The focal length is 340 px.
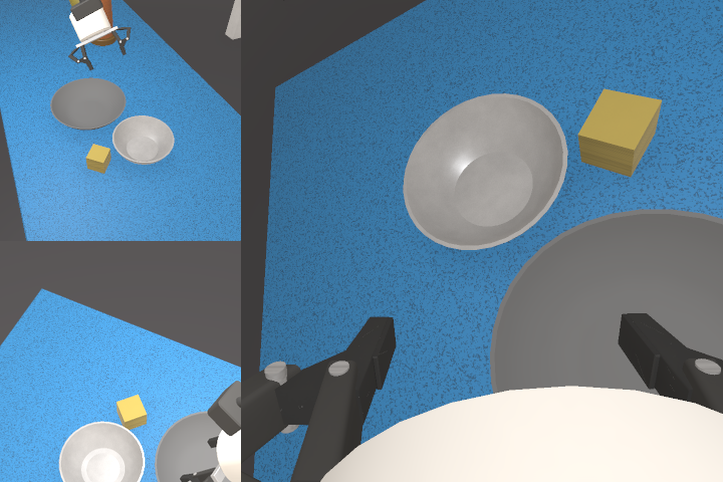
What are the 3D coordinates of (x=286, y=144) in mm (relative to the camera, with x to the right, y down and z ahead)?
(-247, -123, 410)

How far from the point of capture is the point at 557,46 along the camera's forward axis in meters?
0.32

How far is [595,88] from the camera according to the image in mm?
291

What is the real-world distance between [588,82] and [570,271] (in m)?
0.17

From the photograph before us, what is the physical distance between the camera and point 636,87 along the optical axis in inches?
11.00

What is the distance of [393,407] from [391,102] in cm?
30.5

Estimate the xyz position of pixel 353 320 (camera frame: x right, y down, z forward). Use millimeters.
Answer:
(-117, 73, 300)

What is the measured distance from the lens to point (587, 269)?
9.24 inches

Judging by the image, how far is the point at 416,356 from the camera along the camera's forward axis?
0.27 meters

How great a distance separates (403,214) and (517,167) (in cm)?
11.5

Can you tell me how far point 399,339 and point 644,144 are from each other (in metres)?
0.24

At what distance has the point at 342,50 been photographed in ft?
1.40

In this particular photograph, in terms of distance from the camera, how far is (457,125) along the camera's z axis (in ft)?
0.95

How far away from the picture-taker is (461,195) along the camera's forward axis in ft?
0.98

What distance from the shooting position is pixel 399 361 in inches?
10.81

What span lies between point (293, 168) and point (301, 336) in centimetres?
20.3

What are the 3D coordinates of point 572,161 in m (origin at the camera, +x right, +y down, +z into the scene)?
(0.071, -0.064, 0.279)
